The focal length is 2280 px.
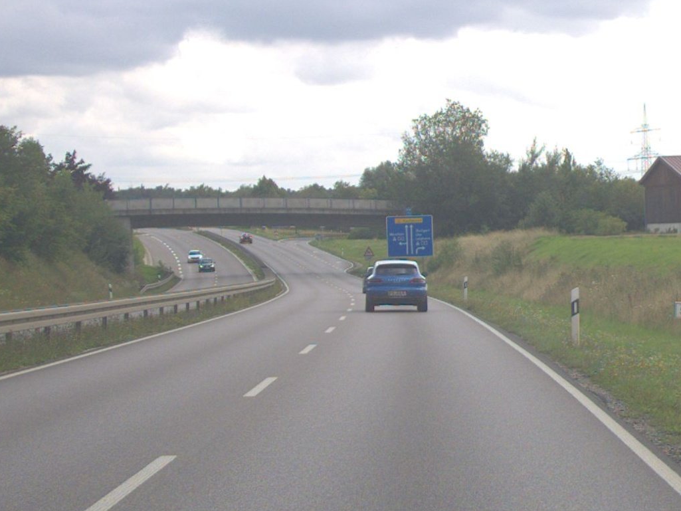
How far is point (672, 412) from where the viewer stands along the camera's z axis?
22090 millimetres

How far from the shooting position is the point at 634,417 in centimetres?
2149

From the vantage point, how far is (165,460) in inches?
663

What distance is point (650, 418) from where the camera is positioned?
71.4ft

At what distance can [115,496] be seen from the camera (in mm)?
14548
